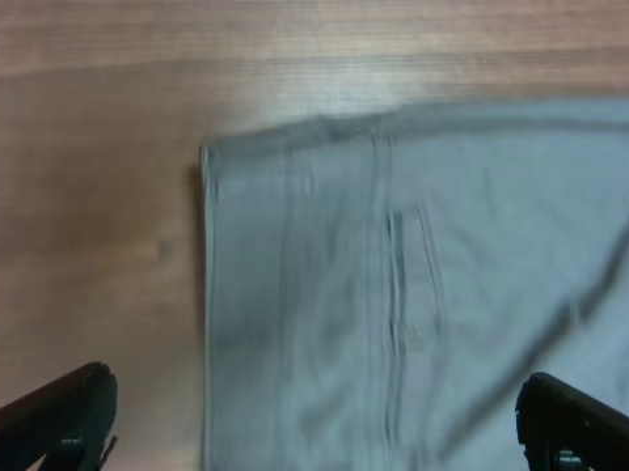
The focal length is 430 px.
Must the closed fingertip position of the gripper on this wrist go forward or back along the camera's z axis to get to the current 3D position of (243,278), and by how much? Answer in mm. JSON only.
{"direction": "forward", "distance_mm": 138}

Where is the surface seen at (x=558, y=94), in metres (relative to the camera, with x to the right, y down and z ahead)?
(0.146, -0.084, 0.250)

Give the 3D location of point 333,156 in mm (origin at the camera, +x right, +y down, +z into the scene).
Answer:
(10, -43, 231)

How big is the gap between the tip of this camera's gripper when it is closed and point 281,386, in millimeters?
160

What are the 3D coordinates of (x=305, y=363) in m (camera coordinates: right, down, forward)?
(-0.005, 0.073, 0.243)

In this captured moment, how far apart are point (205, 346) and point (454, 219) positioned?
0.153m

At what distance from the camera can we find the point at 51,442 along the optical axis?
75 mm

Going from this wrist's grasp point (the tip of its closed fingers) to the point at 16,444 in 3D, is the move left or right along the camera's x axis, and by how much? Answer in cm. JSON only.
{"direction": "left", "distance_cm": 4.7}

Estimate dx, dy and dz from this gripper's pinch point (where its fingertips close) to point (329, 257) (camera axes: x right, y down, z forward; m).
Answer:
(0.008, -0.022, 0.137)

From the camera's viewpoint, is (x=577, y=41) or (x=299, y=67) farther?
(x=577, y=41)

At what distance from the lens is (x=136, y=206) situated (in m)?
0.220

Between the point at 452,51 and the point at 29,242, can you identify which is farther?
the point at 452,51

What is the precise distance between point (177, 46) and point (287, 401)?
199 mm

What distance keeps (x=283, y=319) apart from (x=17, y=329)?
13.7 cm

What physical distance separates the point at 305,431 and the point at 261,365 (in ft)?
0.147

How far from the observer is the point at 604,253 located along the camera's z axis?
248 mm

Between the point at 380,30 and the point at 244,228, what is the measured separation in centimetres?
12.9

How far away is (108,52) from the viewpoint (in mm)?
208

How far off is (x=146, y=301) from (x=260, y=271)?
63 millimetres

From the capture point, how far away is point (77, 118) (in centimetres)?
21.0

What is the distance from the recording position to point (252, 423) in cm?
24.7

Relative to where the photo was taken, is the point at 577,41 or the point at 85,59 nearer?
the point at 85,59

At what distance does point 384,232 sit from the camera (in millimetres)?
228

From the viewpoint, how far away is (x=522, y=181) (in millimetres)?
231

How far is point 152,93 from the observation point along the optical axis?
0.702 feet
